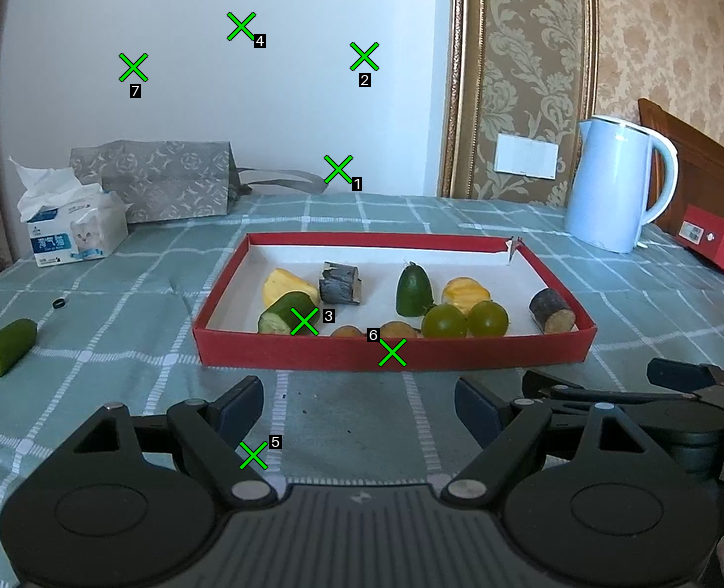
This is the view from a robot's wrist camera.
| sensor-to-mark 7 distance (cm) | 62.6 |
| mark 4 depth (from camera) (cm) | 63.2 |
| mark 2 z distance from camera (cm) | 70.6 |
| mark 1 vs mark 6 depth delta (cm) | 57.6 |
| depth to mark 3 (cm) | 27.5 |
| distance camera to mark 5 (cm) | 19.0 |
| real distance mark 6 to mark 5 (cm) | 11.5 |
